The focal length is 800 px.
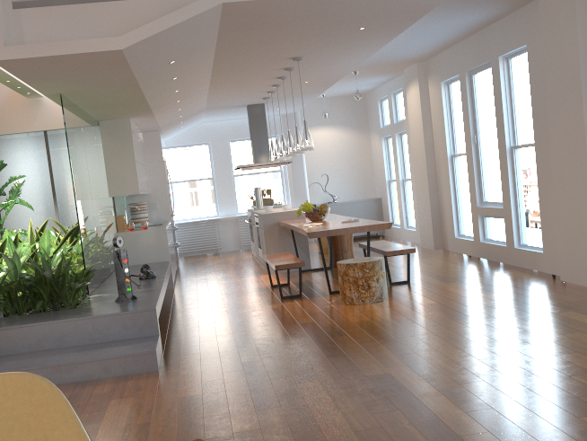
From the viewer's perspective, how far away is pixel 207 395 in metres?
4.79

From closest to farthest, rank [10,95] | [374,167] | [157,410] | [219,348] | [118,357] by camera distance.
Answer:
[157,410]
[118,357]
[219,348]
[10,95]
[374,167]

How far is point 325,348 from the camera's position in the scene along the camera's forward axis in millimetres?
5736

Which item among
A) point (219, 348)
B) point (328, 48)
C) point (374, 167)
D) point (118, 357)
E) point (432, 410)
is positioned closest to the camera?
point (432, 410)

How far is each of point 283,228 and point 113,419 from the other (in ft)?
21.5

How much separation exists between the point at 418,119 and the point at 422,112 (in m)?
0.18

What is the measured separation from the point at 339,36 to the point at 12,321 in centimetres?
389

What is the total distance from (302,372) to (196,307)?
3599 millimetres

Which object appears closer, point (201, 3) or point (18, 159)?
point (201, 3)

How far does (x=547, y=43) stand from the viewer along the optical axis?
7.40m

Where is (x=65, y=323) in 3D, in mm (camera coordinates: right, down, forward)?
(-1761, 797, 6120)

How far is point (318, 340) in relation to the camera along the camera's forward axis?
6.05 m

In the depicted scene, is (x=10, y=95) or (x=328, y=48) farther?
(x=10, y=95)

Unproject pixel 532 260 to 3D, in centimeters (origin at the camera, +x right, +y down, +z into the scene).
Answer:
(257, 43, 851)

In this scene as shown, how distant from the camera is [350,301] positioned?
755 centimetres

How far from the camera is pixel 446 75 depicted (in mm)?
10641

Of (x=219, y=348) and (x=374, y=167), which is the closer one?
(x=219, y=348)

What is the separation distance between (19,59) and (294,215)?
5.76 m

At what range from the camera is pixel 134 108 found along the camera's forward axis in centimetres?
932

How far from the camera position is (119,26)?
5.73 m

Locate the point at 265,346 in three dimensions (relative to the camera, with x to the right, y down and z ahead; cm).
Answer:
(-22, 97, 608)

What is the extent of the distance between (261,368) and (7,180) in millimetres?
6780

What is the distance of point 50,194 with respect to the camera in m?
10.9
